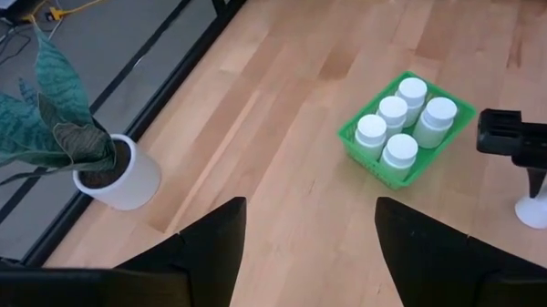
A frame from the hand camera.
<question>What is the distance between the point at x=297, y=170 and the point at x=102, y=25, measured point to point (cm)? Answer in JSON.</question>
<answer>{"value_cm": 250.6}</answer>
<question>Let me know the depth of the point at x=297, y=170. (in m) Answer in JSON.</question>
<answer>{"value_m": 0.445}</answer>
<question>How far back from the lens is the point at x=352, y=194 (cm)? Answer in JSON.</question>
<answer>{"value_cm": 41.5}</answer>
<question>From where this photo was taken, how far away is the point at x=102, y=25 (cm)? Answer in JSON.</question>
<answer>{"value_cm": 228.4}</answer>
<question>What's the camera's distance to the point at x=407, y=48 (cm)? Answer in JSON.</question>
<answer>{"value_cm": 53.1}</answer>
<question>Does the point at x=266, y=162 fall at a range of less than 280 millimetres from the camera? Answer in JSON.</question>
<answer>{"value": false}</answer>
